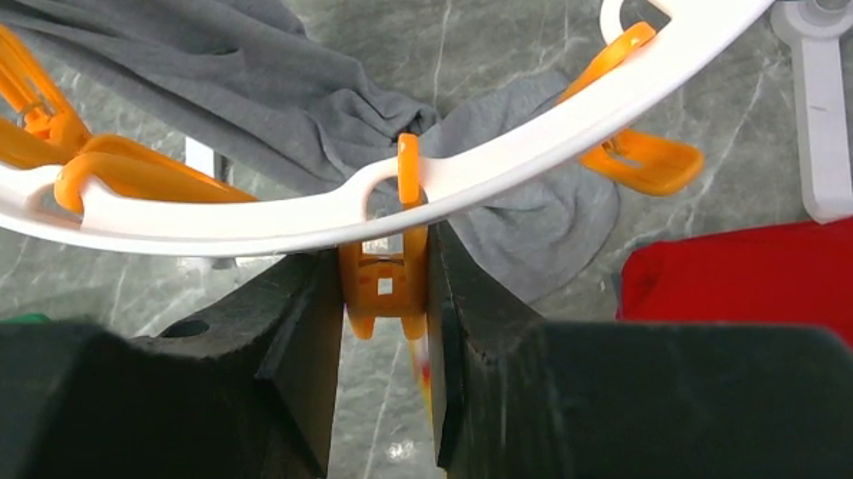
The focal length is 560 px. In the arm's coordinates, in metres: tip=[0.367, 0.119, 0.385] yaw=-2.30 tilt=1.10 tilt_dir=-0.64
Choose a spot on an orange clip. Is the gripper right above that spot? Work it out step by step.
Orange clip: pixel (384, 285)
Going straight down, the gripper lands at: (385, 226)
Gap right in the image ≈ 0.004 m
Gap up in the image ≈ -0.015 m
Image right, in the arm's axes = (cos(yaw), sin(yaw)) = (cos(-2.30), sin(-2.30)) = (-0.666, -0.746)
Image up, in the arm's axes = (-sin(yaw), cos(yaw)) = (0.746, -0.666)
Move = gap right · image right + gap up · image up = 0.004 · (-0.666, -0.746) + (-0.015) · (0.746, -0.666) = (-0.014, 0.007) m
New position = tip + move = (0.367, 0.119) + (-0.014, 0.007) = (0.353, 0.126) m
Length of the move = √((-0.014)² + 0.007²) = 0.016 m
Lined up (within 0.02 m)? 0.016 < 0.02, so yes
